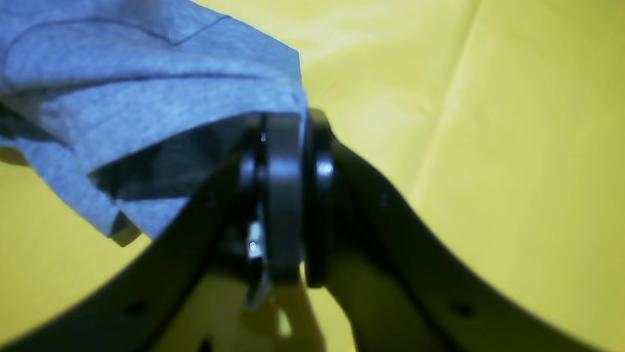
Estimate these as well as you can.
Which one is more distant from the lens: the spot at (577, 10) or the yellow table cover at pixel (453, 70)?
The spot at (577, 10).
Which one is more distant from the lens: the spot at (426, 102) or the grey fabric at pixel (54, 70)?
The spot at (426, 102).
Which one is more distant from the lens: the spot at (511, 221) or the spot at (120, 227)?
The spot at (511, 221).
